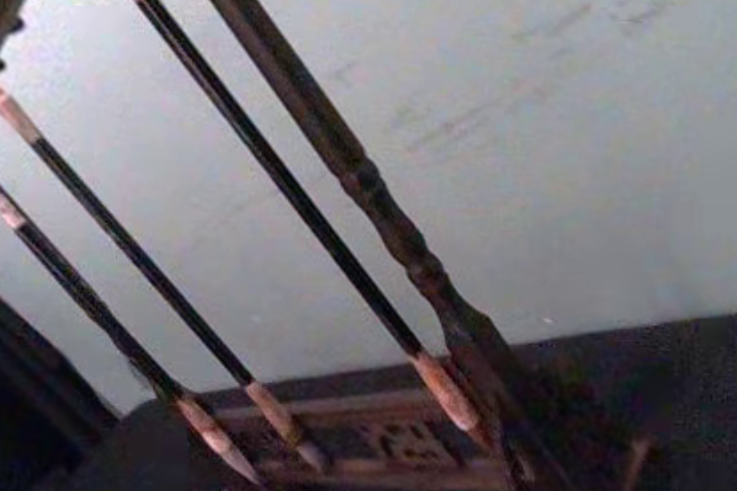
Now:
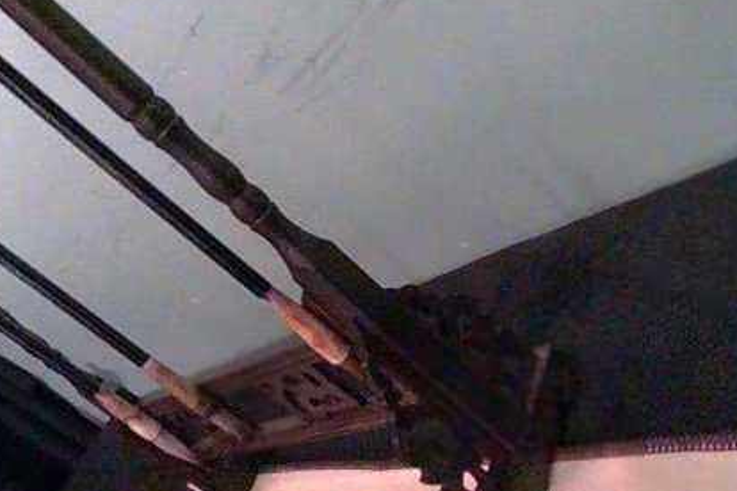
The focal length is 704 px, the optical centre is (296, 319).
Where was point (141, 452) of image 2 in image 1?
[202, 462]
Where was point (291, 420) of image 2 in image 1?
[375, 464]
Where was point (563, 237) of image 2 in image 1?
[654, 335]
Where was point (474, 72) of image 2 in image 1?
[608, 168]
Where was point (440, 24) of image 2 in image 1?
[588, 119]
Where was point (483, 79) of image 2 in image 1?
[615, 176]
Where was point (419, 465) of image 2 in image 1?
out of view
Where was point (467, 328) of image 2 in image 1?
[582, 414]
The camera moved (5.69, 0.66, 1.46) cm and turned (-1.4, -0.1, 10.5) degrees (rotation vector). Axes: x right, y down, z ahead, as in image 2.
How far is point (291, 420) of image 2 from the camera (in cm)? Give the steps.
In image 1: (375, 464)
Lens distortion: small
With the camera's turn undone = (375, 464) rotated by (1.4, 0.1, -10.5) degrees = (399, 429)
Shift in x = 399 − 291 = 108 px
Pixels from centre = 399 − 296 = 103 px
Depth = (focal length × move right − pixels from centre × move ahead) ÷ shift = (704 × 5.69 − 103 × 1.46) ÷ 108 = (4005.76 − 150.38) ÷ 108 = 3855.38 ÷ 108 = 35.7 cm
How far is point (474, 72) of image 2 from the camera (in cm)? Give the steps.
In image 1: (608, 168)
Lens distortion: small
With the camera's turn undone = (608, 168) rotated by (1.4, 0.1, -10.5) degrees = (577, 95)
Shift in x = 577 − 474 = 103 px
Pixels from centre = 577 − 296 = 281 px
Depth = (focal length × move right − pixels from centre × move ahead) ÷ shift = (704 × 5.69 − 281 × 1.46) ÷ 103 = (4005.76 − 410.26) ÷ 103 = 3595.5 ÷ 103 = 34.9 cm
